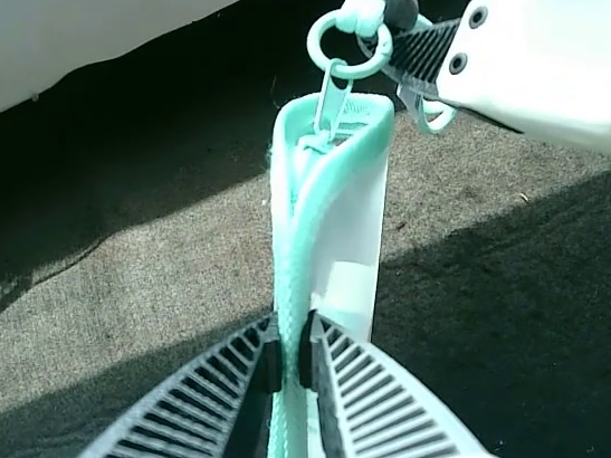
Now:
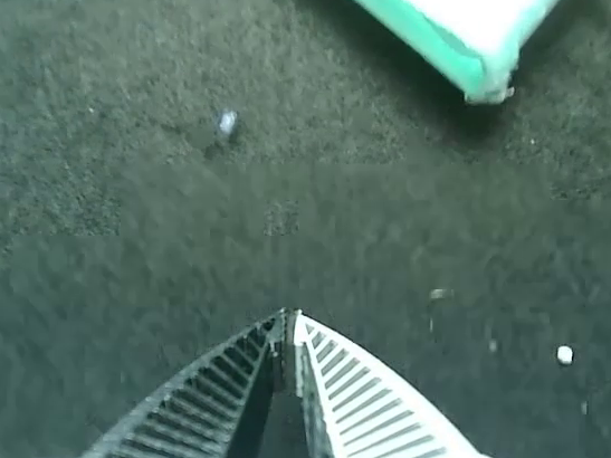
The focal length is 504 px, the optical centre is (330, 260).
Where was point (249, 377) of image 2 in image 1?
on the gripper
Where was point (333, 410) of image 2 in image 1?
on the gripper
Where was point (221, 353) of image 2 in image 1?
on the gripper
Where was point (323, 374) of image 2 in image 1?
on the gripper
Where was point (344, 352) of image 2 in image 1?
on the gripper
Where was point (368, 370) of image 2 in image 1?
on the gripper
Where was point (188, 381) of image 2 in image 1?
on the gripper
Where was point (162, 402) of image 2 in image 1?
on the gripper
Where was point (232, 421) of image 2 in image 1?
on the gripper
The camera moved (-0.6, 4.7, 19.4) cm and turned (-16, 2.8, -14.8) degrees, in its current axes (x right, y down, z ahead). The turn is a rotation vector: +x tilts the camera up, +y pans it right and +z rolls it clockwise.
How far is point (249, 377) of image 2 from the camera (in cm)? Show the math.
Same point in image 1: it moves with the camera, so can't triangulate
Estimated depth ≈ 11.3 cm
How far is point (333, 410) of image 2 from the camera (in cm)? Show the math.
Same point in image 1: it moves with the camera, so can't triangulate
Estimated depth ≈ 9.9 cm
